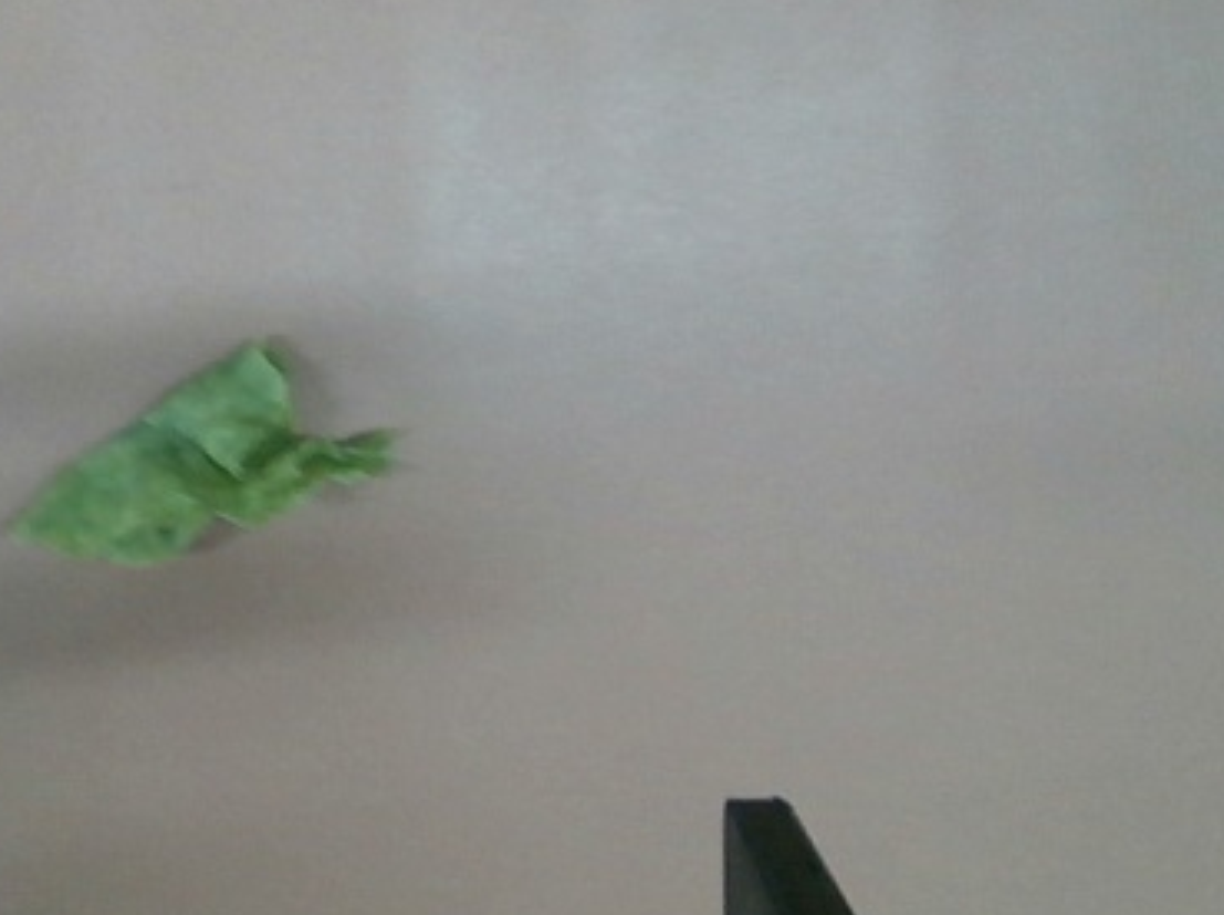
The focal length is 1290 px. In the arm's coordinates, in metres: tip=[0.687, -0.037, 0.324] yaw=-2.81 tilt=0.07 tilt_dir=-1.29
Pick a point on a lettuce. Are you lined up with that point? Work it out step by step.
Lettuce: pixel (197, 475)
Going straight down, the gripper lands at: (398, 466)
Gap right in the picture ≈ -0.076 m
Gap up in the picture ≈ -0.002 m
Picture right, in the arm's axes = (cos(yaw), sin(yaw)) = (cos(-2.81), sin(-2.81)) = (-0.946, -0.326)
Picture up, in the arm's axes = (-sin(yaw), cos(yaw)) = (0.326, -0.946)
Move = gap right · picture right + gap up · picture up = -0.076 · (-0.946, -0.326) + (-0.002) · (0.326, -0.946) = (0.071, 0.027) m
New position = tip + move = (0.687, -0.037) + (0.071, 0.027) = (0.758, -0.010) m
Length of the move = √(0.071² + 0.027²) = 0.076 m
Lined up (within 0.02 m)? 0.076 ≥ 0.02, so no
